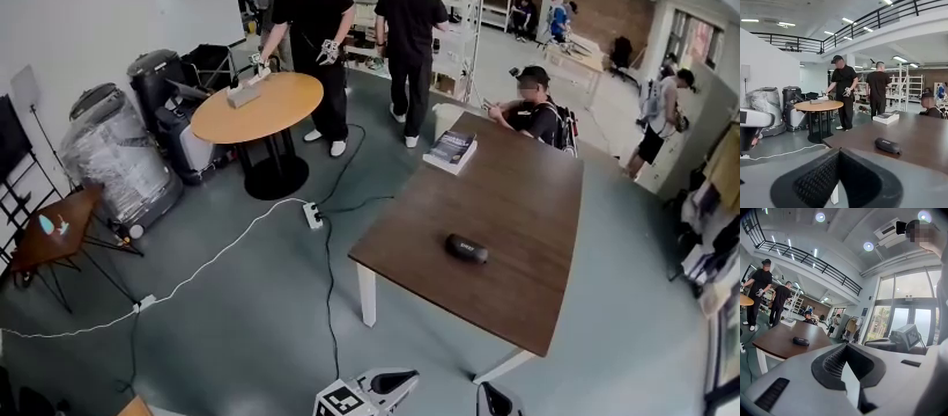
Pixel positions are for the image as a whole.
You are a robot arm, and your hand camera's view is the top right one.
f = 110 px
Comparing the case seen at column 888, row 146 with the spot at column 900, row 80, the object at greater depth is the spot at column 900, row 80.
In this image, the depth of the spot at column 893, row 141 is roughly 72 centimetres.
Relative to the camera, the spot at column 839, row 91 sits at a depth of 243 centimetres.
